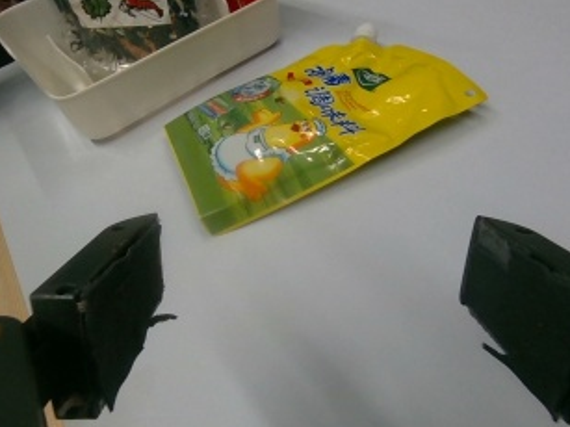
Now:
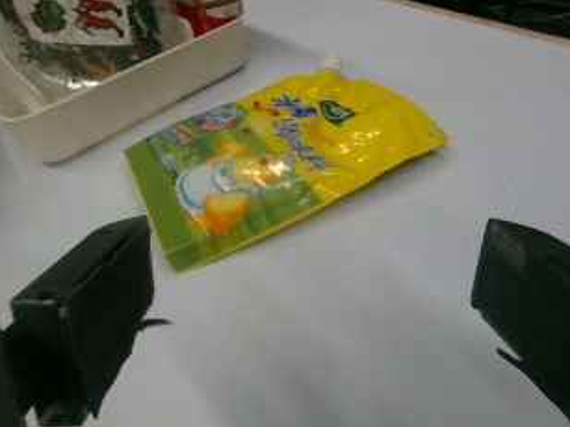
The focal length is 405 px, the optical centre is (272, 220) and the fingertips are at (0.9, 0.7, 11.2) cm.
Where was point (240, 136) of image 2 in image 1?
[273, 105]
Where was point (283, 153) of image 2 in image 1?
[315, 119]
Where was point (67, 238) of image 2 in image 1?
[112, 211]
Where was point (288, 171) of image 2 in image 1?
[320, 136]
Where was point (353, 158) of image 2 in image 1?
[385, 121]
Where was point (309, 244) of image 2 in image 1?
[340, 206]
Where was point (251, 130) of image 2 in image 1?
[284, 100]
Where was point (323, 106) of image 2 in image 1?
[357, 73]
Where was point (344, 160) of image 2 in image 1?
[376, 124]
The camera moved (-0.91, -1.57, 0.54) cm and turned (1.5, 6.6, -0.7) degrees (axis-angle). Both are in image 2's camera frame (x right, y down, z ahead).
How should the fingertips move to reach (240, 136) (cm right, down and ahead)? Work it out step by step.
Match in image 1: (273, 105)
Lens distortion: small
Corrected for the turn = (273, 105) rotated by (-1.5, -6.6, 0.7) degrees = (228, 115)
Shift in y = 115 - 136 = -21 px
Pixels from centre = 115 - 220 = -105 px
Depth = (focal length * move down - pixels from centre * move ahead) / shift = (405 * (-1.57) - (-105) * 0.54) / (-21) = (-635.85 - (-56.7)) / (-21) = -579.15 / (-21) = 27.6 cm
Right of the camera = (x - centre x) * depth / focal length = (240 - 272) * 27.6 / 405 = -2.2 cm
Down from the camera = (y - centre y) * depth / focal length = (136 - 220) * 27.6 / 405 = -5.7 cm
Offset = (right, down, depth) - fingertips = (-2.2, -5.7, 27.6) - (0.9, 0.7, 11.2) = (-3.1, -6.4, 16.4) cm
Between the fingers? no
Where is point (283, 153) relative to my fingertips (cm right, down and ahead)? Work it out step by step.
Match in image 1: (315, 119)
Lens distortion: small
Corrected for the turn = (315, 119) rotated by (-1.5, -6.6, 0.7) degrees = (269, 131)
Shift in y = 131 - 153 = -22 px
Pixels from centre = 131 - 220 = -89 px
Depth = (focal length * move down - pixels from centre * move ahead) / shift = (405 * (-1.57) - (-89) * 0.54) / (-22) = (-635.85 - (-48.06)) / (-22) = -587.79 / (-22) = 26.7 cm
Right of the camera = (x - centre x) * depth / focal length = (283 - 272) * 26.7 / 405 = 0.7 cm
Down from the camera = (y - centre y) * depth / focal length = (153 - 220) * 26.7 / 405 = -4.4 cm
Offset = (right, down, depth) - fingertips = (0.7, -4.4, 26.7) - (0.9, 0.7, 11.2) = (-0.2, -5.1, 15.5) cm
Between the fingers? no
